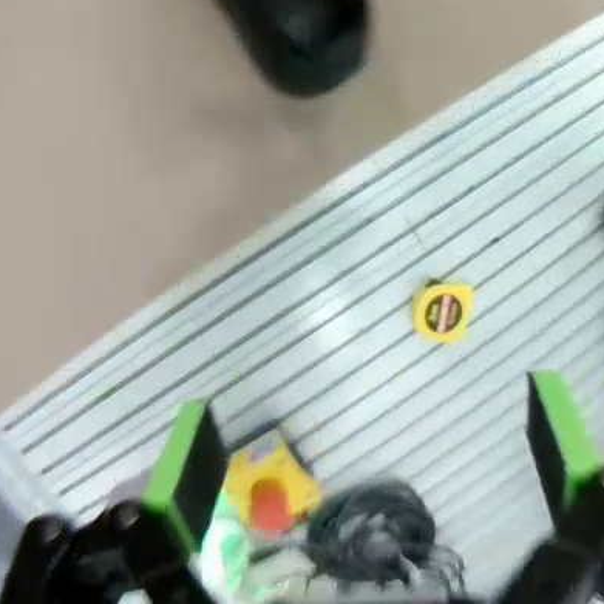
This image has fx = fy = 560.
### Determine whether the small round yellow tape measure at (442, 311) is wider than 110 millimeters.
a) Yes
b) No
b)

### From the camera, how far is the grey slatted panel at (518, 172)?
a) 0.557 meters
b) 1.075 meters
a)

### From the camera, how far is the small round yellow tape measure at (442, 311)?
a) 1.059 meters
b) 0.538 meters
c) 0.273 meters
b)

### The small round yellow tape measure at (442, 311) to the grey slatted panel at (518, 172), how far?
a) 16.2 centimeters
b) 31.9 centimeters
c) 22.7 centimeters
a)

